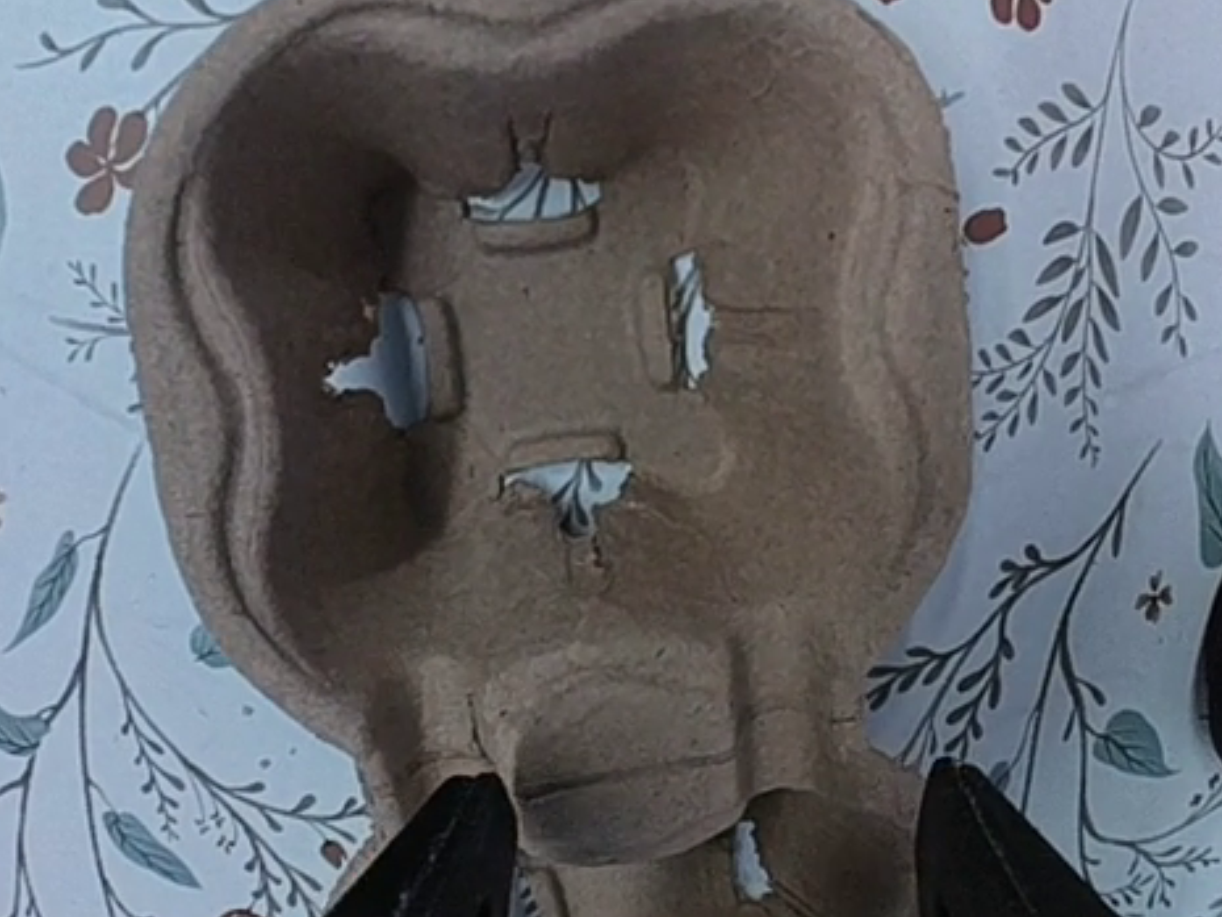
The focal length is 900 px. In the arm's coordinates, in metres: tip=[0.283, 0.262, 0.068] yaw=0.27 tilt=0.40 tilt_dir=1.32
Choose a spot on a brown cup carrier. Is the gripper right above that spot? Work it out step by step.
Brown cup carrier: pixel (650, 658)
Going straight down, the gripper lands at: (685, 753)
Gap right in the picture ≈ -0.004 m
Gap up in the picture ≈ 0.013 m
Picture right, in the arm's axes = (cos(yaw), sin(yaw)) = (cos(0.27), sin(0.27)) = (0.964, 0.267)
Picture up, in the arm's axes = (-sin(yaw), cos(yaw)) = (-0.267, 0.964)
Move = gap right × picture right + gap up × picture up = -0.004 × (0.964, 0.267) + 0.013 × (-0.267, 0.964) = (-0.007, 0.011) m
New position = tip + move = (0.283, 0.262) + (-0.007, 0.011) = (0.276, 0.273) m
Length of the move = √((-0.007)² + 0.011²) = 0.013 m
Lined up (within 0.02 m)? 0.013 < 0.02, so yes
